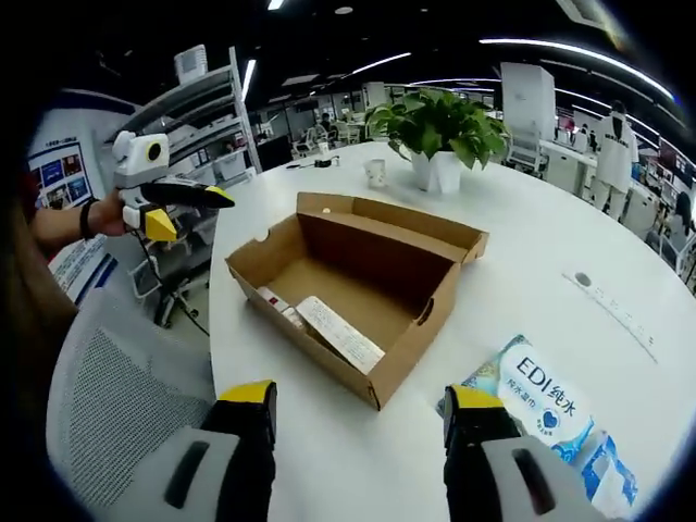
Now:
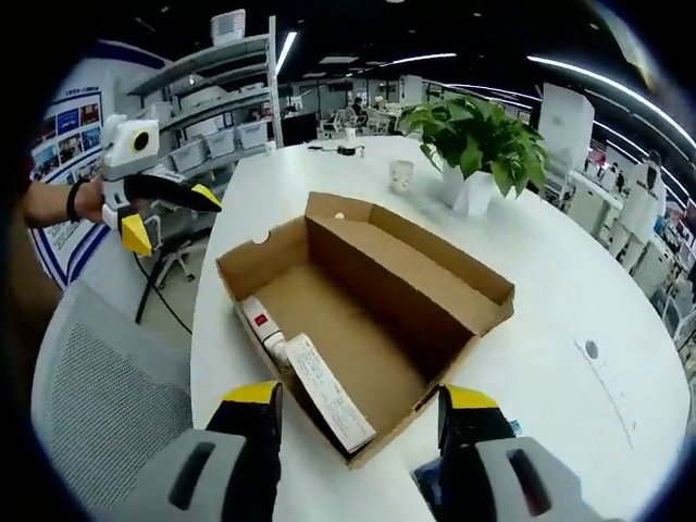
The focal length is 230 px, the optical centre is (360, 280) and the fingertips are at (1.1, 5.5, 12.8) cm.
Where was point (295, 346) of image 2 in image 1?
[306, 304]
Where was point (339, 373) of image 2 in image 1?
[348, 318]
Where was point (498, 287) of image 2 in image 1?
[473, 236]
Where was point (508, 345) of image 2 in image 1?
[496, 283]
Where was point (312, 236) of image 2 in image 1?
[306, 229]
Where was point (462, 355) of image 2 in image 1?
[449, 284]
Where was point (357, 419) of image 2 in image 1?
[369, 347]
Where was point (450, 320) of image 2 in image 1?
[432, 257]
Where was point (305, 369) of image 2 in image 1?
[317, 319]
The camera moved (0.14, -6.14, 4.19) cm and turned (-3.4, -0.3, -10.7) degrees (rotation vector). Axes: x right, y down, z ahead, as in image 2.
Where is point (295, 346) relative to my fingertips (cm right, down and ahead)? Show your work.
In image 1: (306, 304)
Lens distortion: small
Corrected for the turn = (306, 304) rotated by (3.4, 0.3, 10.7) degrees = (305, 280)
Disparity in y = 280 - 346 = -66 px
Pixels from centre = 280 - 280 = 0 px
Depth = (focal length * move down - pixels from centre * move ahead) / disparity = (230 * (-6.14) - 0 * 4.19) / (-66) = (-1412.2 - 0) / (-66) = -1412.2 / (-66) = 21.4 cm
Right of the camera ~ -6.4 cm
Down from the camera ~ 6.5 cm
From the fingertips = (right, down, depth) - fingertips = (-6.4, 6.5, 21.4) - (1.1, 5.5, 12.8) = (-7.5, 1.0, 8.6) cm
Is that point where the fingertips would close? no
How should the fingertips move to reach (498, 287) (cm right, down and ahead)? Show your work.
In image 1: (473, 236)
Lens distortion: noticeable, but triangulation still works here
Corrected for the turn = (473, 236) rotated by (3.4, 0.3, 10.7) degrees = (483, 244)
Disparity in y = 244 - 287 = -43 px
Pixels from centre = 244 - 280 = -36 px
Depth = (focal length * move down - pixels from centre * move ahead) / disparity = (230 * (-6.14) - (-36) * 4.19) / (-43) = (-1412.2 - (-150.84)) / (-43) = -1261.36 / (-43) = 29.3 cm
Right of the camera ~ 20.2 cm
Down from the camera ~ 1.0 cm
From the fingertips = (right, down, depth) - fingertips = (20.2, 1.0, 29.3) - (1.1, 5.5, 12.8) = (19.1, -4.5, 16.5) cm
Is that point where the fingertips would close? no
